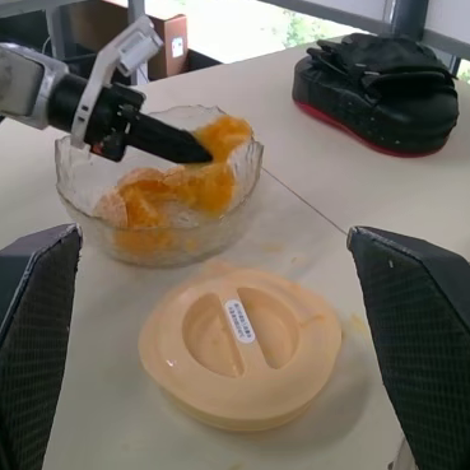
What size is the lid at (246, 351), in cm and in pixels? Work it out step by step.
Physical size ≈ 12.3 cm
Edges: (157, 307), (320, 388)
Size in the image = √((320 - 157)² + (388 - 307)²) = 182 px
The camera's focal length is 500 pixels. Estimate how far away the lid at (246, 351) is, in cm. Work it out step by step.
Depth = focal length × physical size / size in the image = 500 × 12.3 / 182 = 33.8 cm
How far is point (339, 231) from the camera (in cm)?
46.5
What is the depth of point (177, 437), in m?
0.307
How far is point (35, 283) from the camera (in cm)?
7.5
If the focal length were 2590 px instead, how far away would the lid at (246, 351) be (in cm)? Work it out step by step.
Depth = focal length × physical size / size in the image = 2590 × 12.3 / 182 = 175.0 cm
